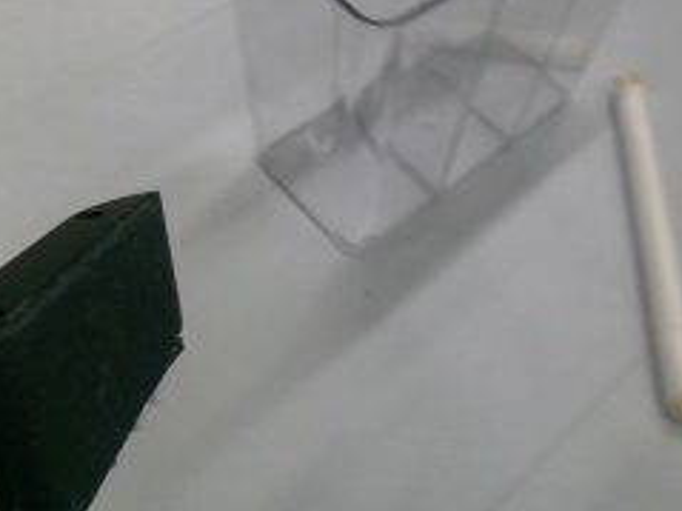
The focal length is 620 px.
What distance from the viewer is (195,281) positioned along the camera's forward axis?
8.42 inches

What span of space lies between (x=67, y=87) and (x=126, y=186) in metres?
0.055

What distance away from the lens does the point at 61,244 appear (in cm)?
8.2

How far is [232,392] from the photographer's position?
19.5 cm

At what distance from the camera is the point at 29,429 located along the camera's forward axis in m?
0.069

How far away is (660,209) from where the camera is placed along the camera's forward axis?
22.6cm

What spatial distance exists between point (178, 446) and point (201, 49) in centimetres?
16.3

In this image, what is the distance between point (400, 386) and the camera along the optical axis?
19.7cm

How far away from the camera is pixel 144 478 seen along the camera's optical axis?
182mm

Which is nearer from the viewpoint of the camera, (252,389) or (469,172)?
(252,389)

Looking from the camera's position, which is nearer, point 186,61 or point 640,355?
point 640,355

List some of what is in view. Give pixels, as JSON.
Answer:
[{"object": "clear divided organiser", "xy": [423, 72]}]

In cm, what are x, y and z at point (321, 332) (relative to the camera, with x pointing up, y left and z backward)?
(-2.6, 0.6, -20.6)

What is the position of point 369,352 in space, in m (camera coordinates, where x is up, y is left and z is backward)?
(-0.032, -0.010, -0.202)

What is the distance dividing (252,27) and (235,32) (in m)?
0.103

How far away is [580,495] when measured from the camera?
7.09 inches

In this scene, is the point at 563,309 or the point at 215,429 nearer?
the point at 215,429

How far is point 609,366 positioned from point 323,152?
118mm
